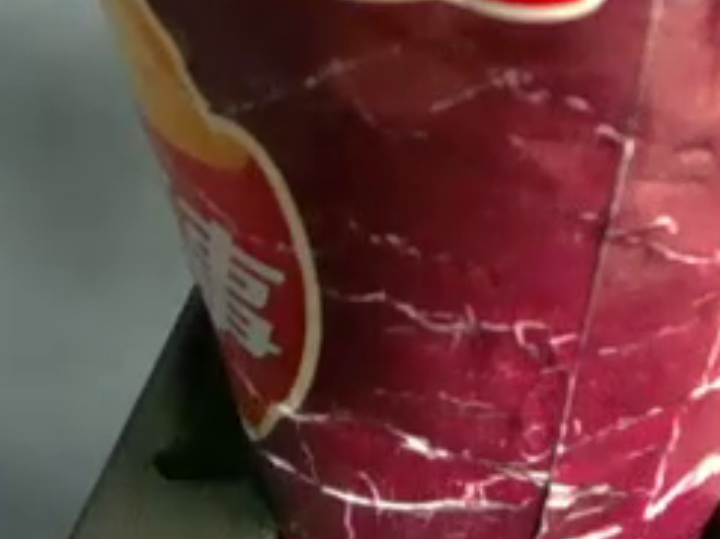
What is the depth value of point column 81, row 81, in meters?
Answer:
0.329 m
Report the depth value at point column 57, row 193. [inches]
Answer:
11.7 in
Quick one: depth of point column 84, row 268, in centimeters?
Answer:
27.9 cm
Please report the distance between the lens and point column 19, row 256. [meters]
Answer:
0.280 m
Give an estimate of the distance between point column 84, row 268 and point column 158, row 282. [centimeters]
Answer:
2.2 cm
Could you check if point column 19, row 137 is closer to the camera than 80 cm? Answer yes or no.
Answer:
yes
